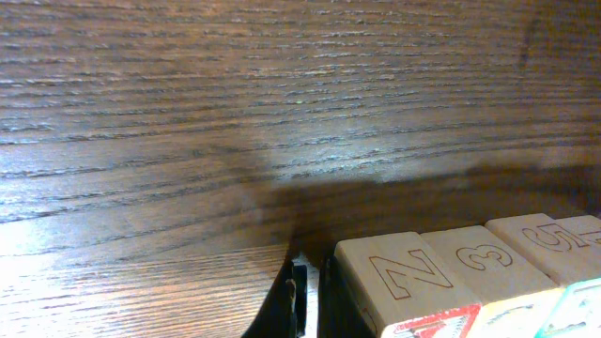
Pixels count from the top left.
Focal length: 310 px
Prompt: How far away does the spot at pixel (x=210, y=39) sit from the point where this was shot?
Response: 6.1 cm.

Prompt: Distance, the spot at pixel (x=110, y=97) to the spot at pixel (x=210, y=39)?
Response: 2.3 cm.

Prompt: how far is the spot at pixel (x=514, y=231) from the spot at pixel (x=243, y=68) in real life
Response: 10.4 cm.

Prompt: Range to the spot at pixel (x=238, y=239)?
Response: 8.5 cm.

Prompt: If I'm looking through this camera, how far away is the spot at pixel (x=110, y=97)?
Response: 6.1 cm.

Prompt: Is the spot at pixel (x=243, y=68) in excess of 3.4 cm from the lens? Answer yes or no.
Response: Yes.

